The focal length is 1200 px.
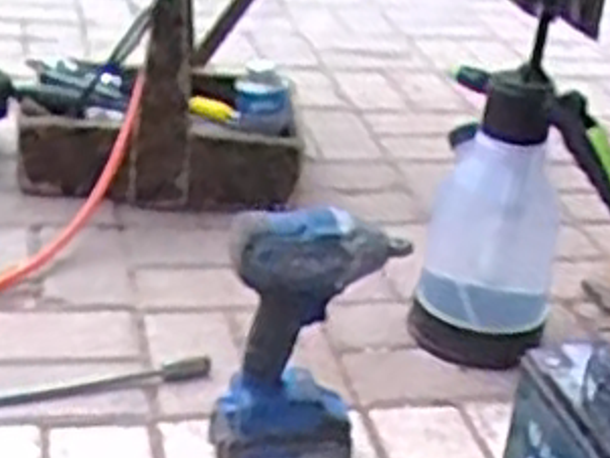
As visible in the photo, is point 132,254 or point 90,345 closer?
point 90,345

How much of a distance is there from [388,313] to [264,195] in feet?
0.945

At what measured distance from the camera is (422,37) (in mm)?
2085

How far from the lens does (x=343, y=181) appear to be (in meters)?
1.575

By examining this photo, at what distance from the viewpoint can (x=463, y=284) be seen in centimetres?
123.8

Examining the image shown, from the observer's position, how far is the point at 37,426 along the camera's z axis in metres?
1.063

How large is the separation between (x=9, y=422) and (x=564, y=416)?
497 millimetres

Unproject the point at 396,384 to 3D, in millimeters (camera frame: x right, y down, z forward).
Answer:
(91, 154, 1188)

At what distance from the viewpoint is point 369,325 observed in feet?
4.017

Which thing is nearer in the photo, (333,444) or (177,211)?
(333,444)

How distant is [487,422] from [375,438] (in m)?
0.112

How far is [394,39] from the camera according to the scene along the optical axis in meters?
2.075

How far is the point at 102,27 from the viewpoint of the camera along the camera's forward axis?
2050 millimetres

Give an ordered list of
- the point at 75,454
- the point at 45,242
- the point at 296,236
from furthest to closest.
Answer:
the point at 45,242
the point at 75,454
the point at 296,236

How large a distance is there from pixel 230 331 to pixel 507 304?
0.945ft

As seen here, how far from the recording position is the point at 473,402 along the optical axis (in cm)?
115.4

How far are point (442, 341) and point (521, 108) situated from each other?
25.7 centimetres

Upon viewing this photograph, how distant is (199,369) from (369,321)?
0.189 metres

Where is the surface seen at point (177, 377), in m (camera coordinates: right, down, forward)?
(-0.121, 0.141, 1.139)

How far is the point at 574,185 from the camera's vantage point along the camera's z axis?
1475 millimetres

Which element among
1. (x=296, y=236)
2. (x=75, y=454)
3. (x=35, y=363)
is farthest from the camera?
(x=35, y=363)

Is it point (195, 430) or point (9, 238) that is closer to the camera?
point (195, 430)

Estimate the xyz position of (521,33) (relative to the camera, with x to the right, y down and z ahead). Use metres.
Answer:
(0.360, -0.325, 1.988)
